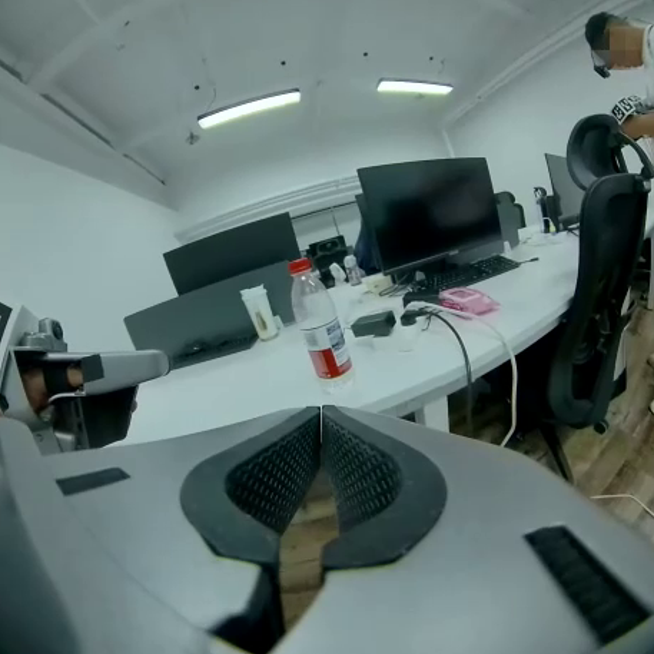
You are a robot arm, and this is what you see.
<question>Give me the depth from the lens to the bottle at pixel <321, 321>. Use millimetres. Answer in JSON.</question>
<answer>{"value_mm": 317}</answer>
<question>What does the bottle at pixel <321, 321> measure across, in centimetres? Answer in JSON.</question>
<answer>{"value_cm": 6.1}</answer>
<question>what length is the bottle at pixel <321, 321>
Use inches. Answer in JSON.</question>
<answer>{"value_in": 7.8}</answer>
